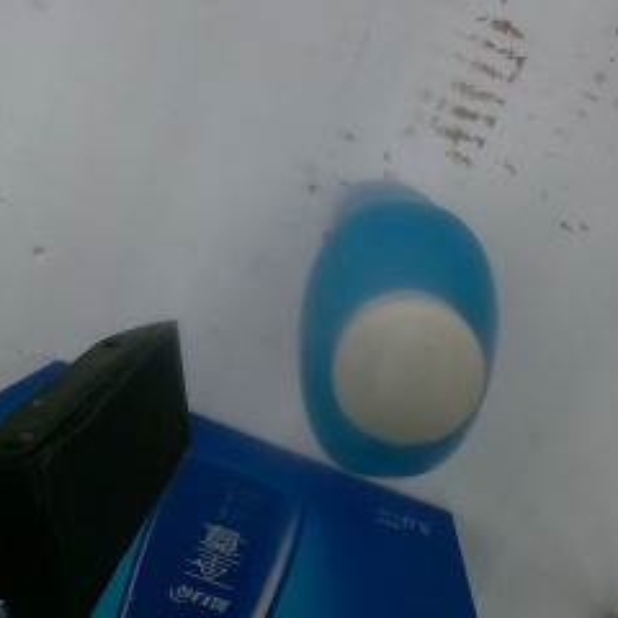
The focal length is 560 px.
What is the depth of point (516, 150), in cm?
29.0
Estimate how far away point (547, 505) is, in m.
0.34
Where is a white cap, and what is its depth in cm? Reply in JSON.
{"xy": [408, 366], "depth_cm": 11.6}
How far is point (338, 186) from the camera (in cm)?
29.1
